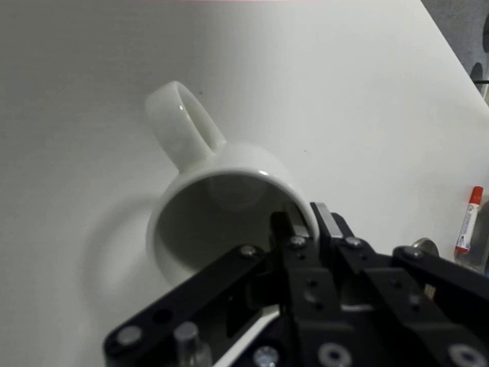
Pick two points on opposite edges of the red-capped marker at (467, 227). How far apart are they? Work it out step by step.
Real size ~ 13.4 cm
Edge pixels: (460, 254), (479, 186)
Size in the image = sqrt((479 - 460)**2 + (254 - 186)**2) = 71 px
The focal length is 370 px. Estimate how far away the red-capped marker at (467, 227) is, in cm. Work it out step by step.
Depth = focal length * real size / size in the image = 370 * 13.4 / 71 = 69.8 cm
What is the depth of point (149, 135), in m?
0.24
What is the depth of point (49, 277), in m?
0.22
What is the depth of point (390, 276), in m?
0.10
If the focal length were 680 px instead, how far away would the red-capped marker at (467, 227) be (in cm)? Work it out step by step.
Depth = focal length * real size / size in the image = 680 * 13.4 / 71 = 128.3 cm
